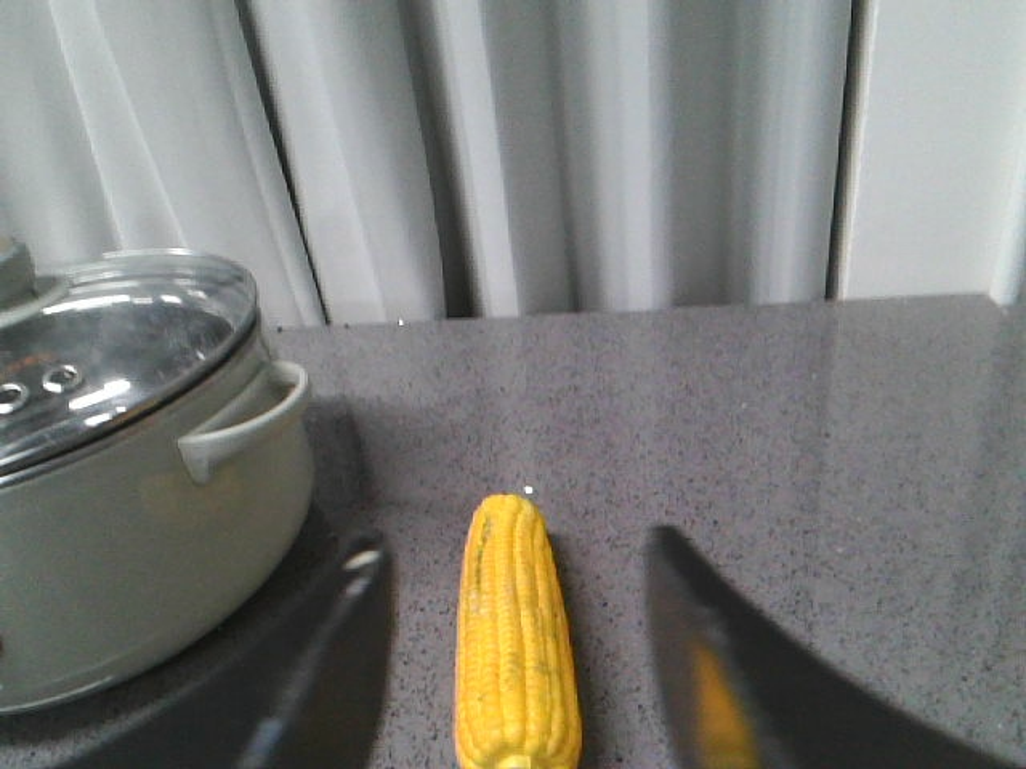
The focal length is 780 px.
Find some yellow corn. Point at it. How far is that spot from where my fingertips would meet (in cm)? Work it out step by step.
Where the fingertips would meet: at (524, 580), depth ≈ 11.7 cm
Yellow corn: at (518, 716), depth ≈ 29.1 cm
Forward = object depth − fingertip depth = 29.1 − 11.7 = 17.4 cm
Right of the fingertips ≈ -0.1 cm
Down from the fingertips ≈ 9.7 cm
Straight-line distance = √(forward² + right² + down²) = √(17.4² + (-0.1)² + 9.7²) = 19.9 cm
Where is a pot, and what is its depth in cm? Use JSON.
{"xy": [157, 460], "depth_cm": 33.8}
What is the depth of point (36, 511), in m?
0.31
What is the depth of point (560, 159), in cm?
67.7
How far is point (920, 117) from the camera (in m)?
0.59
